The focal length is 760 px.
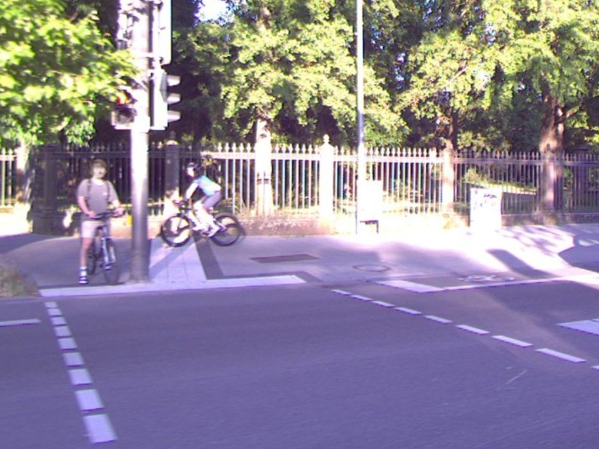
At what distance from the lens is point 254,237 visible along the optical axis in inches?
643

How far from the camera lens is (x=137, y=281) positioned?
37.4 feet

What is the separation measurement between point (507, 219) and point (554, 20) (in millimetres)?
5385

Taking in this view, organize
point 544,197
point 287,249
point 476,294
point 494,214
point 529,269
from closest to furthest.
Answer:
1. point 476,294
2. point 529,269
3. point 287,249
4. point 494,214
5. point 544,197

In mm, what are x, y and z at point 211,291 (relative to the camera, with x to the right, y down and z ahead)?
(-1188, 863, 10642)

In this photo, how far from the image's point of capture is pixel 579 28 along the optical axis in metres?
20.1

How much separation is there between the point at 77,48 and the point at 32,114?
1.99m

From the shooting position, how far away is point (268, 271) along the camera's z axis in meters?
12.6

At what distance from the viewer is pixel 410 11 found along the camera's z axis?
33.2 meters

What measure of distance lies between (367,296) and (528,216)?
1265cm

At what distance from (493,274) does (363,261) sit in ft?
8.08

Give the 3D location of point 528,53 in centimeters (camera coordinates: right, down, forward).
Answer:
(623, -446, 1990)

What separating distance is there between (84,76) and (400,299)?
17.3 ft

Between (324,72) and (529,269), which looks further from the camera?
(324,72)

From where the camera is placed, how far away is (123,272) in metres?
12.2

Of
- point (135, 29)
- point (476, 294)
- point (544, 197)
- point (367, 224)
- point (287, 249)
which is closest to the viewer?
point (476, 294)

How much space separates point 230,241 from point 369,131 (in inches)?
771

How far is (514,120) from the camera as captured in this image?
37.4 m

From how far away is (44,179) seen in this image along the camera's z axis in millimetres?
19001

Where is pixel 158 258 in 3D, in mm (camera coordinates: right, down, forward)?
(-2445, 559, 13514)

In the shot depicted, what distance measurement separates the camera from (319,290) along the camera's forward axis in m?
10.7

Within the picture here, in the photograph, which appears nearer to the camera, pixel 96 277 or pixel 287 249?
pixel 96 277
